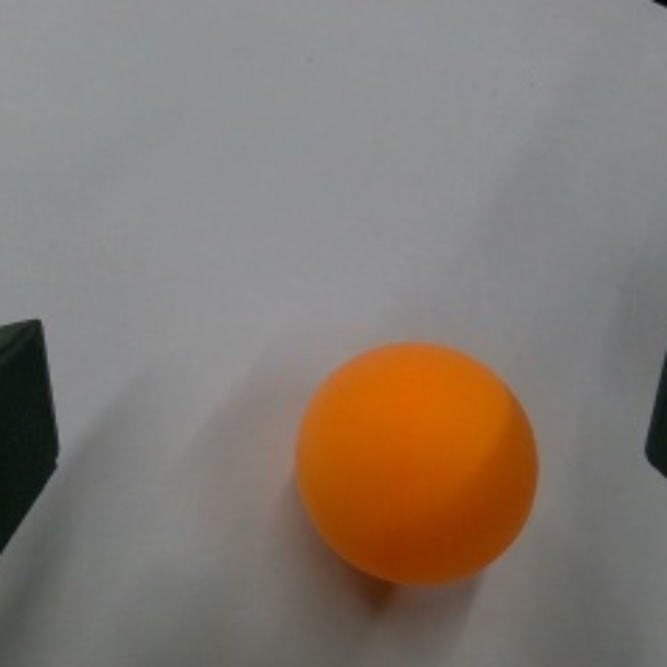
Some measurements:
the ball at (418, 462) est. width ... 4 cm.
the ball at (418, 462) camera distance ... 9 cm.
